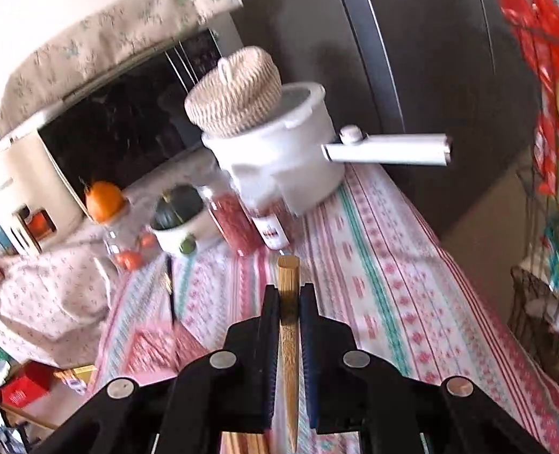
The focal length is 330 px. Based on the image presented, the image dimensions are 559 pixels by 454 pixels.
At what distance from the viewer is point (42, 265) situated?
27.00 inches

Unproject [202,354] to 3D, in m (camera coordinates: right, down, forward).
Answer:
(-0.097, 0.160, 0.385)

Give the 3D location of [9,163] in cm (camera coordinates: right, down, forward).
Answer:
(-65.7, -14.6, 59.3)

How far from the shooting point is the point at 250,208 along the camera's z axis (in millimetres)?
490

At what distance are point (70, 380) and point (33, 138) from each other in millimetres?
691

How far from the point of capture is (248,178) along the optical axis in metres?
0.534

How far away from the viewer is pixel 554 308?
30.1cm

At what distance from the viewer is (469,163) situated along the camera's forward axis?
75.5 cm

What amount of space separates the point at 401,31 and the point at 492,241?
1.903 feet

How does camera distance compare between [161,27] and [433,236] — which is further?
[161,27]

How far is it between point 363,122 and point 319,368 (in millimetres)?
695

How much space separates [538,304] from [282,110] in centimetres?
50.4

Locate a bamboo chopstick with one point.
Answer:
[288,333]

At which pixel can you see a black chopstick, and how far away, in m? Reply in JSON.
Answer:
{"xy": [170, 290], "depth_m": 0.578}

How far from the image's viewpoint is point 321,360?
3.19 inches

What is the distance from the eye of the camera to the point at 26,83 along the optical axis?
480mm

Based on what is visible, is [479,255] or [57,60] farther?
[479,255]

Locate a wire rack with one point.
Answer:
[536,306]

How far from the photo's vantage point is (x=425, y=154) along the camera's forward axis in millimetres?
444

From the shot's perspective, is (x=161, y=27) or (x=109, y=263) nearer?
(x=161, y=27)
